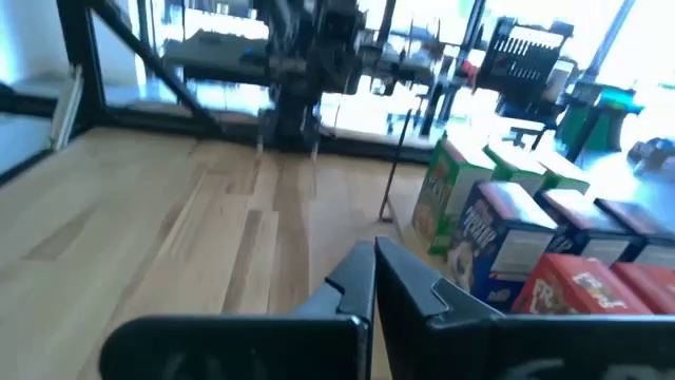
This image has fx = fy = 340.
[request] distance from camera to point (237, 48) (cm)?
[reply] 117
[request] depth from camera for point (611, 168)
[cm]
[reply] 381
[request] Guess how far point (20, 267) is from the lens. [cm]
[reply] 34
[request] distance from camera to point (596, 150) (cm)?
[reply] 408
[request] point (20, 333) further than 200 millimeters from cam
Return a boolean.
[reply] True
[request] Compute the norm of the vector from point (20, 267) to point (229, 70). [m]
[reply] 0.73
